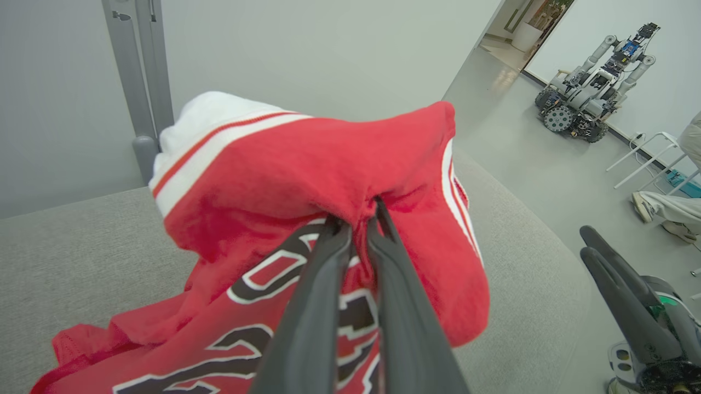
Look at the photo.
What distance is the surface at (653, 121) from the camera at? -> 266.4 cm
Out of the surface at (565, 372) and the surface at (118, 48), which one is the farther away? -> the surface at (118, 48)
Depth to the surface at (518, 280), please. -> 43.0 cm
